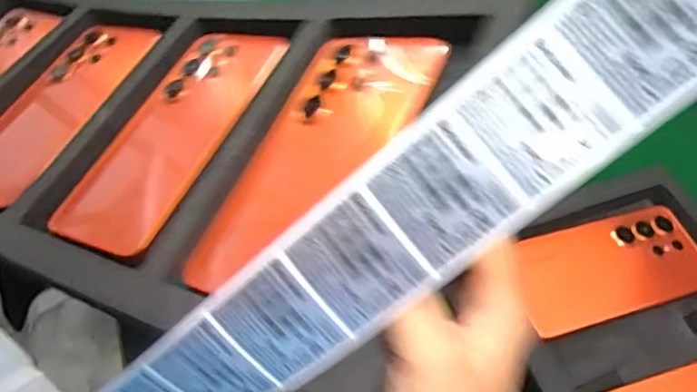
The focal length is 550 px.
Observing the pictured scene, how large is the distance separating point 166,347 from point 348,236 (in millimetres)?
84

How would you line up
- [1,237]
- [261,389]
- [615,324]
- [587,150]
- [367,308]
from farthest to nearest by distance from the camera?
[615,324], [1,237], [261,389], [367,308], [587,150]

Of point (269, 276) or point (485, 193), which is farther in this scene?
point (269, 276)

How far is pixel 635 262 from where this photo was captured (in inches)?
17.20

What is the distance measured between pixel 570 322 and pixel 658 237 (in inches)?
4.72

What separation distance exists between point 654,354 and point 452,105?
0.324m

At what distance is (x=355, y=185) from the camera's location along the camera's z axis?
0.596 feet

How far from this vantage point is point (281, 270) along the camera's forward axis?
19.1 cm

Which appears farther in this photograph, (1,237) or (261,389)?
(1,237)

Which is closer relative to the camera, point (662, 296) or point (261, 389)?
point (261, 389)

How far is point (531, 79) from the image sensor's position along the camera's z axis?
0.166 meters

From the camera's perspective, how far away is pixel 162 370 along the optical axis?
8.31 inches

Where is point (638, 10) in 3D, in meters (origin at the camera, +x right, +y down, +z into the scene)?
(0.081, -0.052, 0.153)

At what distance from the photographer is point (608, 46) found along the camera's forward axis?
0.518 feet

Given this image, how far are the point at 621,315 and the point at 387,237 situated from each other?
0.309 m

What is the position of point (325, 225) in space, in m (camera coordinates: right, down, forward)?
(-0.008, 0.010, 0.185)

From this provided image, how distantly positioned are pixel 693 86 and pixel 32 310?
2.229ft

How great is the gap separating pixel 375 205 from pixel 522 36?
0.069 m

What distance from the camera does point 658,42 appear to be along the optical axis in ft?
0.499

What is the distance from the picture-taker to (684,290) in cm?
42.7

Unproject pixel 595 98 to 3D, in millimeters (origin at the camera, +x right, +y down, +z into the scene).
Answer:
(72, -29, 160)

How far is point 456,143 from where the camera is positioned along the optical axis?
173 mm

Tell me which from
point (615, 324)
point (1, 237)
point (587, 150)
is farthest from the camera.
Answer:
point (615, 324)
